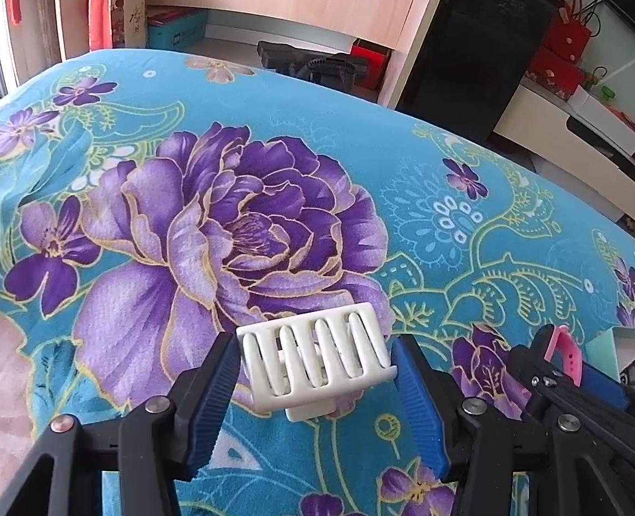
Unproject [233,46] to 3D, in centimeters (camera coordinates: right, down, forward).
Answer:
(-38.0, -96.6, 129.9)

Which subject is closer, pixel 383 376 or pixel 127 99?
pixel 383 376

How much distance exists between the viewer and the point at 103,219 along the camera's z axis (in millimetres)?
170

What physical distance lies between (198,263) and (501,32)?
45.49 inches

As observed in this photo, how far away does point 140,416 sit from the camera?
6.6cm

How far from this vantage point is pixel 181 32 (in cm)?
111.9

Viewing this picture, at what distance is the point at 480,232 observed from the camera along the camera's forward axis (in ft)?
0.775

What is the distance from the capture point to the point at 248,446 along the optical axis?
0.417 ft

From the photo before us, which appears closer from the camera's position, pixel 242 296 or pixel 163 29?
pixel 242 296

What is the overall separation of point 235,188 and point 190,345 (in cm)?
10.7

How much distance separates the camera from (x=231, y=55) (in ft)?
4.029

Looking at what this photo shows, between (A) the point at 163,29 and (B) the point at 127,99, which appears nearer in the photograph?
(B) the point at 127,99

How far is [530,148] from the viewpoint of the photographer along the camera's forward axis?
1.105m

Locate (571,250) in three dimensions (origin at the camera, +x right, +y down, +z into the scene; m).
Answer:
(0.243, -0.006, 0.257)

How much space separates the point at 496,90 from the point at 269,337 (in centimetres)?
122.5

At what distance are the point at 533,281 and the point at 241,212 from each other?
0.220 m

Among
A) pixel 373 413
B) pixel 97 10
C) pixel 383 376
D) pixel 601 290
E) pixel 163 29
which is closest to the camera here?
pixel 383 376

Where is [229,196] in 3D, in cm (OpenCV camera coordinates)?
(-5.6, -3.9, 20.6)

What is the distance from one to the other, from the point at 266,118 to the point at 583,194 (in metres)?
1.614

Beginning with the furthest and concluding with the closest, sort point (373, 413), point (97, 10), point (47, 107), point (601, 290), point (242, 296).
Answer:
1. point (97, 10)
2. point (601, 290)
3. point (47, 107)
4. point (242, 296)
5. point (373, 413)

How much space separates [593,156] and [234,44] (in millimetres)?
1658

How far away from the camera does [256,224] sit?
198 millimetres

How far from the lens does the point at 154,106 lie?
243 mm
